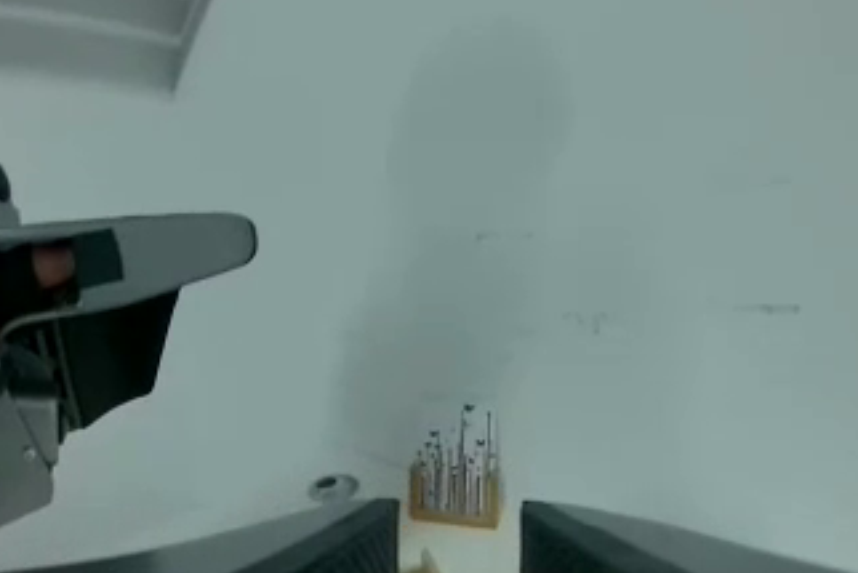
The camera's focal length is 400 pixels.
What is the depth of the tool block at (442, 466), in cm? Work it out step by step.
True size ~ 9.7 cm
Endpoints: (411, 466), (499, 466)
Apparent size = 499 - 411 = 88 px
Depth = focal length * true size / apparent size = 400 * 9.7 / 88 = 44.1 cm
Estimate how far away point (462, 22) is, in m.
0.41
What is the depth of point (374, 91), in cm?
49.2
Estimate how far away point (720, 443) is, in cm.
29.8
